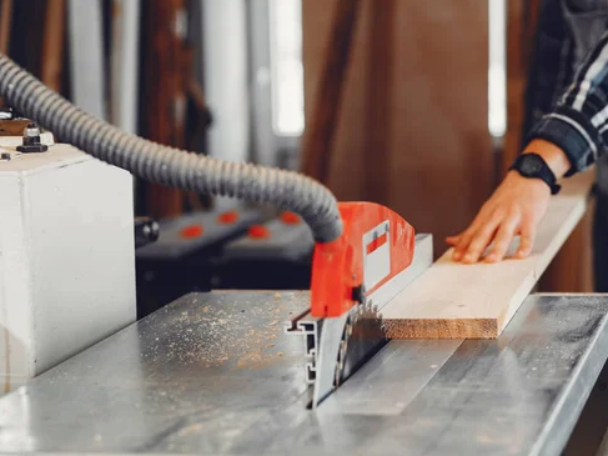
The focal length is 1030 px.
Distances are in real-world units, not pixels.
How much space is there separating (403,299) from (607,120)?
60 centimetres

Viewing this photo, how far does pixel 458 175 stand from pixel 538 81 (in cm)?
78

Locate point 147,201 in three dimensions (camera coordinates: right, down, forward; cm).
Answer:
(-53, -9, 351)

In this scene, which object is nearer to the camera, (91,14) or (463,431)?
(463,431)

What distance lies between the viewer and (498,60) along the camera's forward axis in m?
3.72

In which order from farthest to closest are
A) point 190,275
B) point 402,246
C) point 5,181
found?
point 190,275 → point 402,246 → point 5,181

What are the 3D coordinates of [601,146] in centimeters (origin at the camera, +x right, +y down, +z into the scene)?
(50, -14, 171)

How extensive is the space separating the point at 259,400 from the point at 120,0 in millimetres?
2403

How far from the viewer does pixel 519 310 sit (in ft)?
4.37

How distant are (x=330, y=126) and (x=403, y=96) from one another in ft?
0.77

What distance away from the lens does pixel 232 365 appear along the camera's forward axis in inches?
44.7

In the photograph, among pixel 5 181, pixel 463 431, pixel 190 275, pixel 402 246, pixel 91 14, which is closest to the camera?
pixel 463 431

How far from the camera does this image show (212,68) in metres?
3.83

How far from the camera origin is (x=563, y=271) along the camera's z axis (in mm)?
2975

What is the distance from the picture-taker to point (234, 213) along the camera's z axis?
3.22 metres

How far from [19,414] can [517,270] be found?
0.74 metres

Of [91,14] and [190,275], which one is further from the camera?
[91,14]

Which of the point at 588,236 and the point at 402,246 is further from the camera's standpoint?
the point at 588,236

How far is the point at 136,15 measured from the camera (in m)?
3.27

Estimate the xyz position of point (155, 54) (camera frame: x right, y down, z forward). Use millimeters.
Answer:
(-482, -563, 3362)

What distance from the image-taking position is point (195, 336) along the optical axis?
1.27 m

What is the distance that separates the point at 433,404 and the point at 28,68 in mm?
2368

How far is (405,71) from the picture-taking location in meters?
3.02
